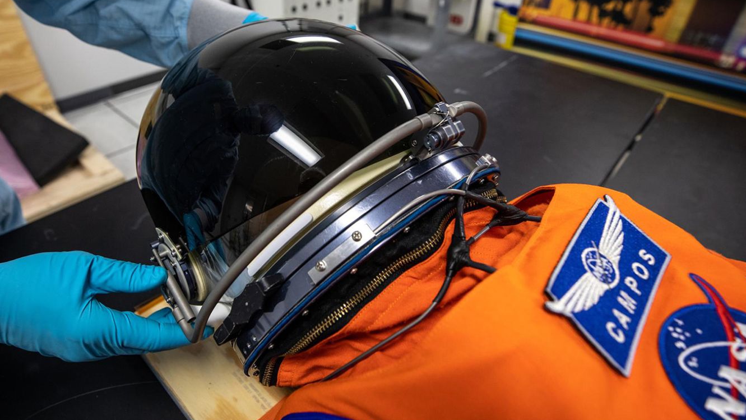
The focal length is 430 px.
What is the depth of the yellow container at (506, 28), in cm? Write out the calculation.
Edge pixels: (509, 11), (503, 48)
Real size ≈ 21.7 cm
Size in the image = √((509 - 503)² + (48 - 11)²) = 37 px
Depth = focal length · real size / size in the image = 430 · 21.7 / 37 = 252.2 cm
